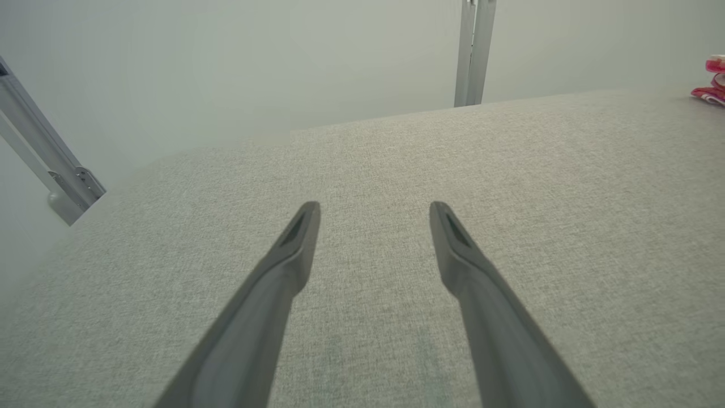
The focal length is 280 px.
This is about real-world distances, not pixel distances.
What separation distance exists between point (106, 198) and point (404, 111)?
1.974 ft

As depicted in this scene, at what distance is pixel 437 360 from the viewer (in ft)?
0.455

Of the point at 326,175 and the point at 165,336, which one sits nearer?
the point at 165,336

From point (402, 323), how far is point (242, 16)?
2.092ft

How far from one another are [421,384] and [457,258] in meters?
0.089

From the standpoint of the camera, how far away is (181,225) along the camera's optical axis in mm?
243

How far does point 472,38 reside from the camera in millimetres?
617

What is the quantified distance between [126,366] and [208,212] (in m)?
0.131

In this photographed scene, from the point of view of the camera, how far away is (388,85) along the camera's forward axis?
0.658 m

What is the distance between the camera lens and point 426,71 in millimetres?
647

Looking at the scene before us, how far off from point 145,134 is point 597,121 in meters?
0.876

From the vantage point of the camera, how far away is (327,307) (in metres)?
0.166

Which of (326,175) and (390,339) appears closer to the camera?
(390,339)

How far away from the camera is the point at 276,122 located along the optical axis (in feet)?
2.239

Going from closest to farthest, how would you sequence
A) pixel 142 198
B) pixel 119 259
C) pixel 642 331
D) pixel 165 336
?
pixel 642 331 < pixel 165 336 < pixel 119 259 < pixel 142 198

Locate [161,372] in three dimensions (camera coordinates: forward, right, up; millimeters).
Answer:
(148, -112, -99)

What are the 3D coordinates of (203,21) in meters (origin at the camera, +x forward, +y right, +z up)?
(0.540, -0.318, 0.350)

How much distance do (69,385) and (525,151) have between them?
383mm

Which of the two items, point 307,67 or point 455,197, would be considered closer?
point 455,197

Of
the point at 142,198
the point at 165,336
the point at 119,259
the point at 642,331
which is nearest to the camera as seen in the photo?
the point at 642,331

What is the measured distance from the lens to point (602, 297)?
15.1cm

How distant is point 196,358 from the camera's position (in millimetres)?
53

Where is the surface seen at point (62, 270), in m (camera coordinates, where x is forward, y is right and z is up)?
(0.226, -0.260, -0.065)
